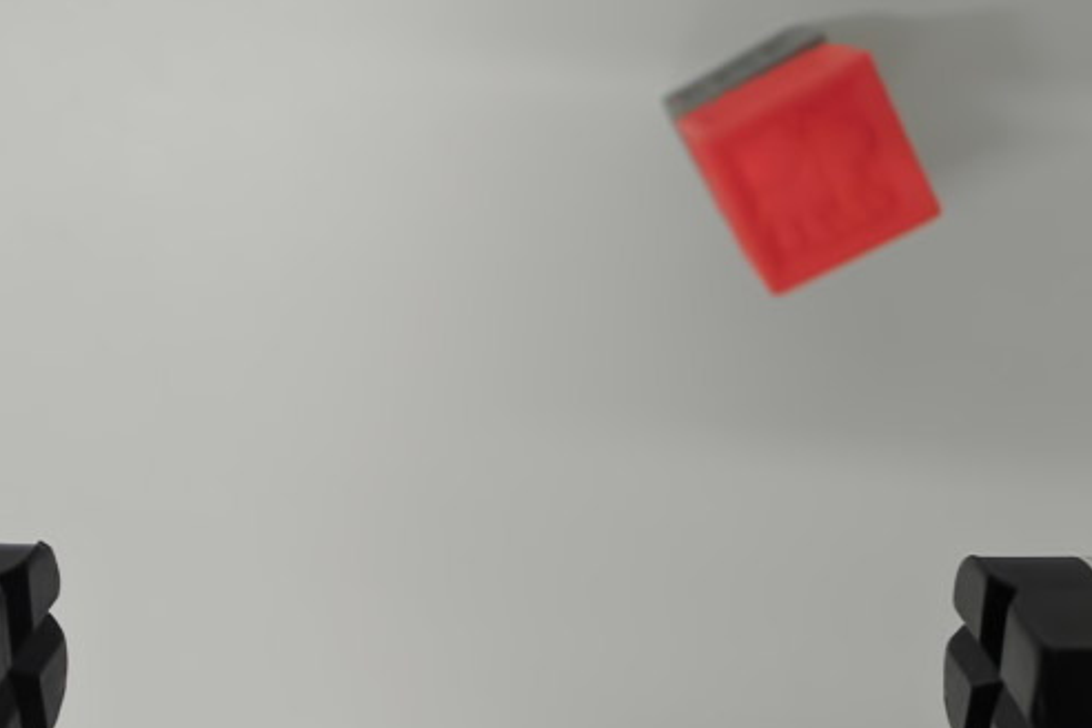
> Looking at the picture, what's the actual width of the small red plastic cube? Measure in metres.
0.060
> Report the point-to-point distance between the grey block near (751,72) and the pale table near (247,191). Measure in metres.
0.205
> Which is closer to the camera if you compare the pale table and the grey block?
grey block
